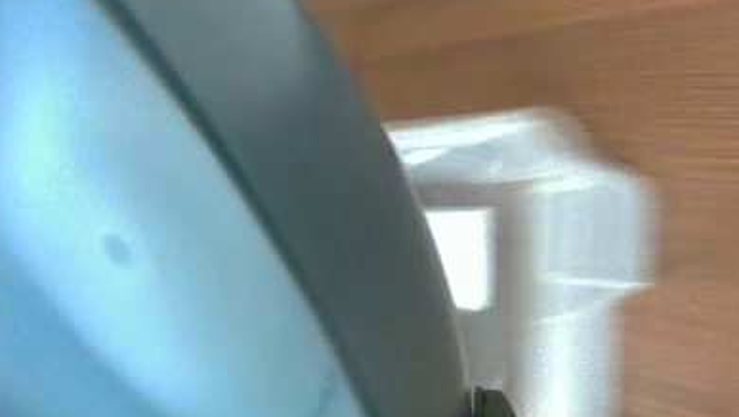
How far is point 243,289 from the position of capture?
0.447 ft

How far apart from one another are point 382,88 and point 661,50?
24.0cm

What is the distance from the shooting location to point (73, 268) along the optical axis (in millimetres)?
160

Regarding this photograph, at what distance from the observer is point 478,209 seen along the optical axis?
1.473 feet

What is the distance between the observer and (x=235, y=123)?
6.3 cm

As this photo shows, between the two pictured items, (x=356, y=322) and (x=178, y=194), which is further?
(x=178, y=194)

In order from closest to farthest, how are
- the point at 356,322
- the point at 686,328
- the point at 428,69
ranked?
the point at 356,322, the point at 686,328, the point at 428,69

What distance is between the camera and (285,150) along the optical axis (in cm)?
6.7

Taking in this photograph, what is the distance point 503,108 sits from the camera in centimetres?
43.5

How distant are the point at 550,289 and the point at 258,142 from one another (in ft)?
1.214

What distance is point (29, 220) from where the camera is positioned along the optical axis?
0.160 m

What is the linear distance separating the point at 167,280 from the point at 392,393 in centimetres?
9.3

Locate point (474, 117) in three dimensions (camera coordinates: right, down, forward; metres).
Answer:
(0.079, -0.067, 0.454)

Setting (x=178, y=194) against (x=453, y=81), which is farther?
(x=453, y=81)

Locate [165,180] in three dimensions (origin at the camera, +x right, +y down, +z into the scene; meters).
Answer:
(-0.042, -0.006, 0.134)

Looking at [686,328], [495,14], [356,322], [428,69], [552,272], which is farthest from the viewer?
[428,69]

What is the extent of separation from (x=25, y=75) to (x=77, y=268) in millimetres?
48

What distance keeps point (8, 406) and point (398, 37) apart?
16.19 inches

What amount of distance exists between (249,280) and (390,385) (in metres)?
0.073

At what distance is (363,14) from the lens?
0.550 meters

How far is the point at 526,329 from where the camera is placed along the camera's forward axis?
1.371 feet

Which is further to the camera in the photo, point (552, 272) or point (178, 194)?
point (552, 272)

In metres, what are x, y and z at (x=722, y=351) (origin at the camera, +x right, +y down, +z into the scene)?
(0.194, 0.079, 0.322)
